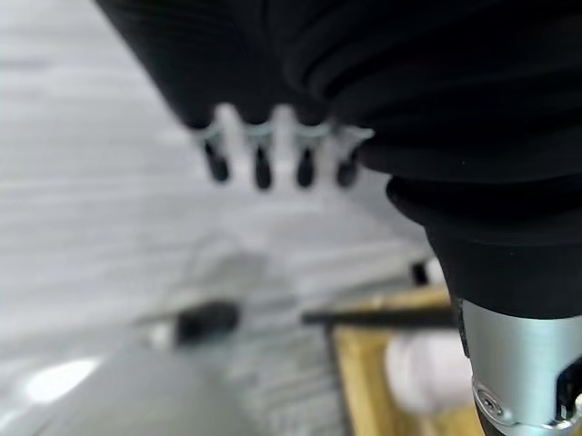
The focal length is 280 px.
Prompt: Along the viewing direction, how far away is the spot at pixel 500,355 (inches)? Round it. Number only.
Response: 5

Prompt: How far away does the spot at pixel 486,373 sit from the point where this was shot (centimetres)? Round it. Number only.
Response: 13

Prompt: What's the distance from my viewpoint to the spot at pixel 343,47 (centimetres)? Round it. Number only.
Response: 6

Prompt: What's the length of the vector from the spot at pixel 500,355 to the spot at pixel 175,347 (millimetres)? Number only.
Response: 526

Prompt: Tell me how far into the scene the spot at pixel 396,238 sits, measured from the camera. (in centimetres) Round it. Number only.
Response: 72

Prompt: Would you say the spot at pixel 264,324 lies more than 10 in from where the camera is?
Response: yes

